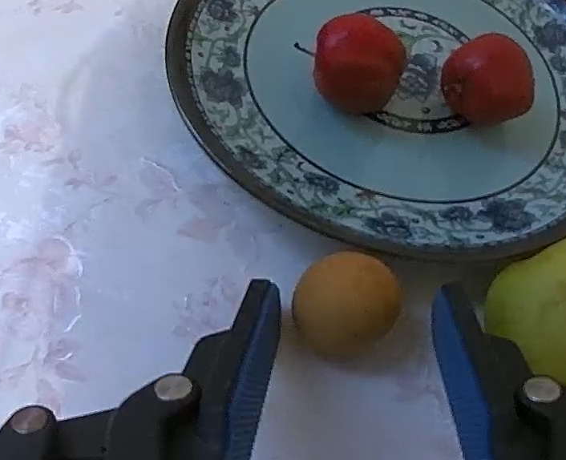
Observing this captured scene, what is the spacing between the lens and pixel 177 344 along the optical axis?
12.9cm

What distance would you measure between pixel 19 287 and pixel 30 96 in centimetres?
7.6

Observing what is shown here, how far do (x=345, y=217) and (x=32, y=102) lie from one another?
124 millimetres

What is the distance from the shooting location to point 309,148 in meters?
0.153

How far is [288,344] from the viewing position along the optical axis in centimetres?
13.1

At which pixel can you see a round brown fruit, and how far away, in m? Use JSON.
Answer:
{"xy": [346, 303], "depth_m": 0.114}

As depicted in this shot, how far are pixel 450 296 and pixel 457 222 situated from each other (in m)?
0.039

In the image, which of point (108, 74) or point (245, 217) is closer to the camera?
point (245, 217)

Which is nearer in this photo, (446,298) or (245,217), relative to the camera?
(446,298)

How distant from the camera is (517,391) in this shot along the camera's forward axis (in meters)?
0.075

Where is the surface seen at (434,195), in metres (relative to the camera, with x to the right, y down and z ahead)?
(0.046, -0.010, 0.147)

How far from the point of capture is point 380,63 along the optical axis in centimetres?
14.3

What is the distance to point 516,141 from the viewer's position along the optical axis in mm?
158

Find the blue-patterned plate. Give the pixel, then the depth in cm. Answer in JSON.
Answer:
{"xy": [212, 6], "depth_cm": 17.2}

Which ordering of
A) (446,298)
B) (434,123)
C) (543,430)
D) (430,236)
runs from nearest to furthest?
1. (543,430)
2. (446,298)
3. (430,236)
4. (434,123)

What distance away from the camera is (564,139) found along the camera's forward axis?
15.7 centimetres

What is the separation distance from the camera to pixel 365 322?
11.5cm

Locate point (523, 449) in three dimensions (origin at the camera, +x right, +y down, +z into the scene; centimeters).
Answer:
(3.6, 3.6, 6.6)
